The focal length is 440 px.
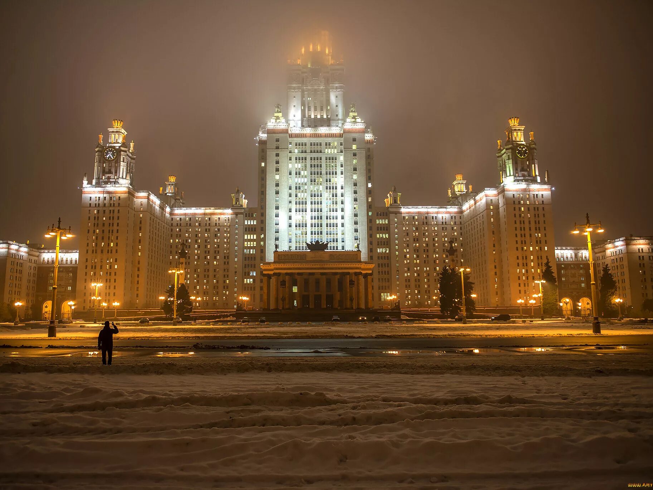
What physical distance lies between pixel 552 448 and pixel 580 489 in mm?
1089

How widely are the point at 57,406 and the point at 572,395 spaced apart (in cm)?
891

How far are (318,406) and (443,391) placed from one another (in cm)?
269

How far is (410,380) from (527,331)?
30.7m

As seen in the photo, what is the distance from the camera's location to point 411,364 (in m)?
13.3

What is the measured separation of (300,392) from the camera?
7804mm

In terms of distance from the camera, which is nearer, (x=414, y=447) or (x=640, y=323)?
(x=414, y=447)

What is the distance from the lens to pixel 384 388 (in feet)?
29.3

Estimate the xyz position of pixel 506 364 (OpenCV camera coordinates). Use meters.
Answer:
(5.36, 3.57, 13.20)

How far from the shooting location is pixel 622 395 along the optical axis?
7.94 metres

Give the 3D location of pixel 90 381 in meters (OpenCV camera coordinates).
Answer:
(-5.32, 3.07, 9.69)

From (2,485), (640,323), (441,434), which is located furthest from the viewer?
(640,323)

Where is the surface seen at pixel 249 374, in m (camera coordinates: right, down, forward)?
(-1.97, 3.33, 11.18)

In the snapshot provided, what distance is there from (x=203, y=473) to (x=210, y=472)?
0.07 meters

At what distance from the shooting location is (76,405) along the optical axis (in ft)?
23.1

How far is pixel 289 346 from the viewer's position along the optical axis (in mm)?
22232

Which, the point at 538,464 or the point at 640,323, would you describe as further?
the point at 640,323

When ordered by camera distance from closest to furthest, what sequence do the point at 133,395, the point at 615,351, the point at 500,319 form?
the point at 133,395 < the point at 615,351 < the point at 500,319

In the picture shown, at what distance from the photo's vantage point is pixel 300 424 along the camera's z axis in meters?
6.22

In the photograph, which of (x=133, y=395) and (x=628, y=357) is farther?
(x=628, y=357)

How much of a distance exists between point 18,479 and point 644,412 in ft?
26.6

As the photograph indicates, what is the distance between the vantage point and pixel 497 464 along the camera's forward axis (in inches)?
186

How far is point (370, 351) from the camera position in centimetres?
1883
